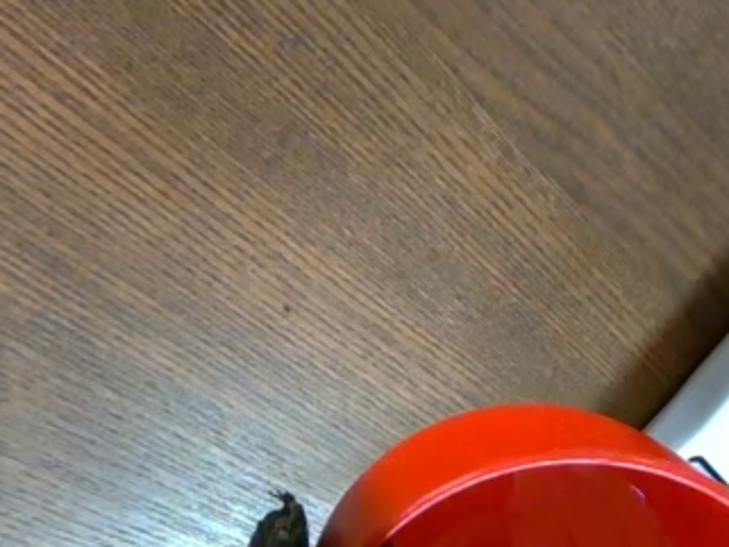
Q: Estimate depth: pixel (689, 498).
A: about 9.9 cm
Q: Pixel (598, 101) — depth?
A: about 20.2 cm
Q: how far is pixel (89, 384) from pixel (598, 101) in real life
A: about 15.0 cm
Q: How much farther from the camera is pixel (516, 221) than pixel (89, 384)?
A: about 3.4 cm
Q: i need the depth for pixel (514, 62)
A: about 18.9 cm
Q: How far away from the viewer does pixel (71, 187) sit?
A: about 15.5 cm
